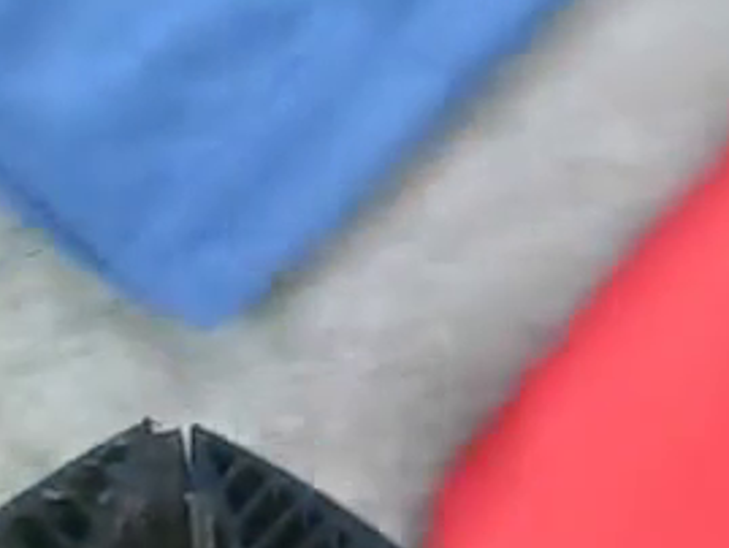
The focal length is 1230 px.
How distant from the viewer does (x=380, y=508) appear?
210 mm

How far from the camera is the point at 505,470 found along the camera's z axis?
0.193 metres

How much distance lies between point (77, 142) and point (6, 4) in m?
0.021

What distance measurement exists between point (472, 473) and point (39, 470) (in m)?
0.069

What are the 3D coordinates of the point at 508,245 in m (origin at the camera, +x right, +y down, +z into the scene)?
(0.023, -0.005, 0.205)

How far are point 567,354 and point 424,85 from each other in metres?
0.049

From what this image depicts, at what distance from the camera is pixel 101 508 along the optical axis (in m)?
0.118

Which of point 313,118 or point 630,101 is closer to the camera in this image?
point 313,118

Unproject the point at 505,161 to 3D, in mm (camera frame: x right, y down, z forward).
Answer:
(23, -18, 201)

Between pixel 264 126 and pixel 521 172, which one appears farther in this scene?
pixel 521 172

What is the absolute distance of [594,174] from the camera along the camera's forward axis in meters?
0.206

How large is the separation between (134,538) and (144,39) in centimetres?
7.9

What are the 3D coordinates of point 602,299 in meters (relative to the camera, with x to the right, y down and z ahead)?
(0.038, 0.004, 0.202)

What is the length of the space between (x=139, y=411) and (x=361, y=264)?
4.3cm

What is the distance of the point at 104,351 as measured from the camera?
18.9 cm

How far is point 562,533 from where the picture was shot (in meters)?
0.195

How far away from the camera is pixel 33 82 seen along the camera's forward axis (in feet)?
0.555

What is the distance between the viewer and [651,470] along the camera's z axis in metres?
0.198

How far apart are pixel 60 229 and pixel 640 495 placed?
0.326 ft

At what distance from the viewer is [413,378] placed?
0.205m

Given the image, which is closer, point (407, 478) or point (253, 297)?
point (253, 297)
